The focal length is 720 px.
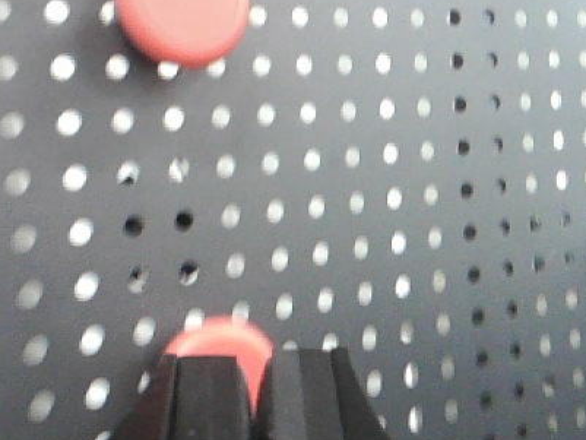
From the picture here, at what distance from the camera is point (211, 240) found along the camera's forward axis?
0.719ft

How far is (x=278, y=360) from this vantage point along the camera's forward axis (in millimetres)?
108

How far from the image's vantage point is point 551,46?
11.34 inches

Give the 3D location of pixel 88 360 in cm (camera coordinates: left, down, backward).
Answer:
(5.8, 4.0, -20.2)

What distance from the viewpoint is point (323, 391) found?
0.102 meters

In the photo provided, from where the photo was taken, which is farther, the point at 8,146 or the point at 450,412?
the point at 450,412

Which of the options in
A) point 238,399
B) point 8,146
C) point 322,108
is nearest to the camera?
point 238,399

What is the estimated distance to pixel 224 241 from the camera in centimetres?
22.1

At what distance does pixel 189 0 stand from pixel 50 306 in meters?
0.091

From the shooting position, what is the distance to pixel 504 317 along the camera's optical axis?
0.914 feet

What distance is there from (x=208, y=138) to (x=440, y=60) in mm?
95

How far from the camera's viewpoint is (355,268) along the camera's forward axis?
245mm

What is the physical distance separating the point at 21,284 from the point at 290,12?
11.9 cm

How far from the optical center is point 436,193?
264 mm

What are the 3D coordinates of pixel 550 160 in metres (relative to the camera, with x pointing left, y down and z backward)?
(-0.100, -0.023, -0.289)

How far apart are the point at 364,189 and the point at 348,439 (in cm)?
16.1

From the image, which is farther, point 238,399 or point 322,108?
point 322,108

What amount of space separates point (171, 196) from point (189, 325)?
1.54 inches

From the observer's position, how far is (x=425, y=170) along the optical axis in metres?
0.260

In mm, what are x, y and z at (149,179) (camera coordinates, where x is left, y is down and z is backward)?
(42, -12, -211)

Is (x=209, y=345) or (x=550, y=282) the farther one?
(x=550, y=282)

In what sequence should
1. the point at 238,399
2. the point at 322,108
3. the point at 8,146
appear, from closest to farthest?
the point at 238,399
the point at 8,146
the point at 322,108

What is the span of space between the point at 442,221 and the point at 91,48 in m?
0.136
